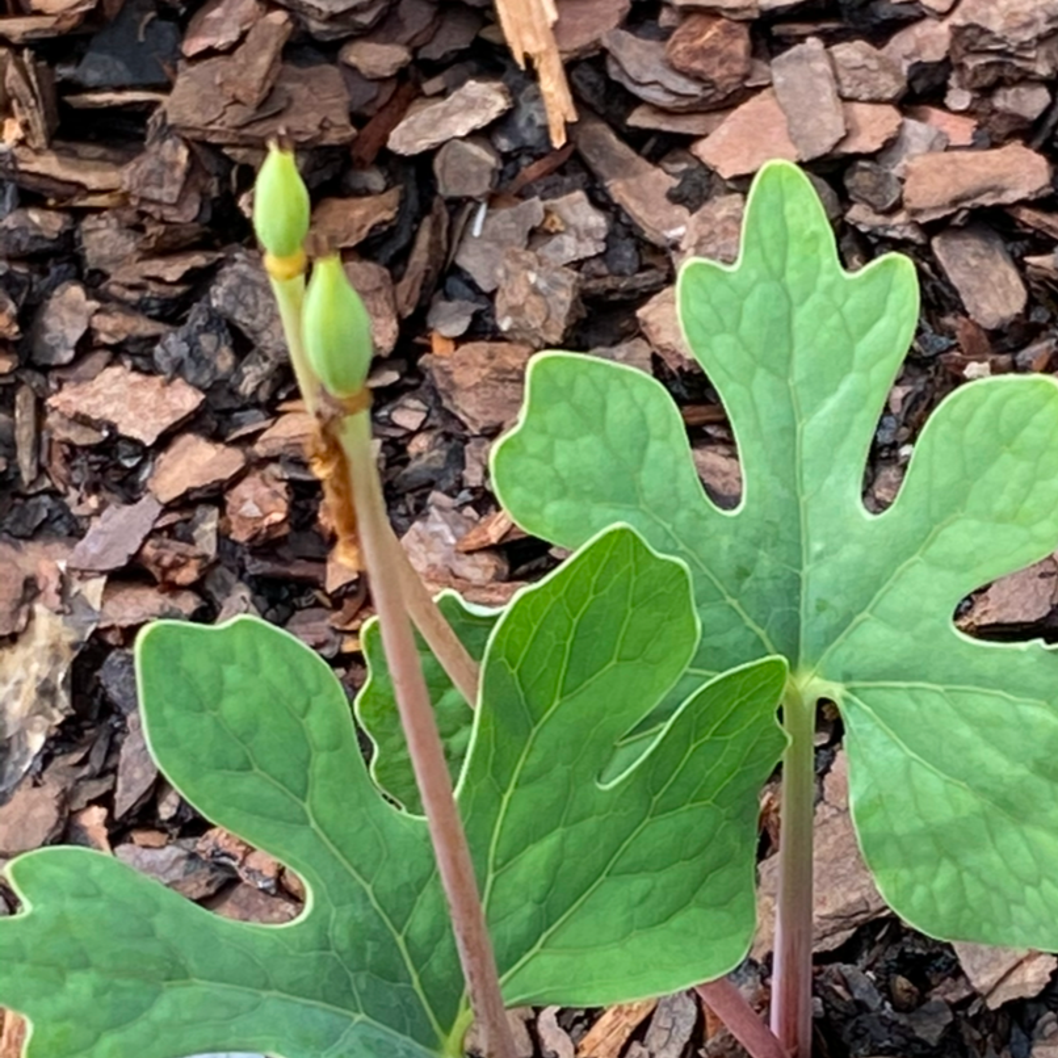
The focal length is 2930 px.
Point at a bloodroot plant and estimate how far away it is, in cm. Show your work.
Location: (872, 604)
Edge pixels: (685, 264), (1057, 944)
Apparent size = sqrt((1057 - 685)^2 + (944 - 264)^2) = 775 px
Real size ≈ 10.2 cm
Depth = focal length * real size / apparent size = 2930 * 10.2 / 775 = 38.6 cm
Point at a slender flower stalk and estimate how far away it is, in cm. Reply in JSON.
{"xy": [403, 654], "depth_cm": 31.0}
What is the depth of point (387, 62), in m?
0.528
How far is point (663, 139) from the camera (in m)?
0.533
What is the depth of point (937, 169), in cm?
51.6
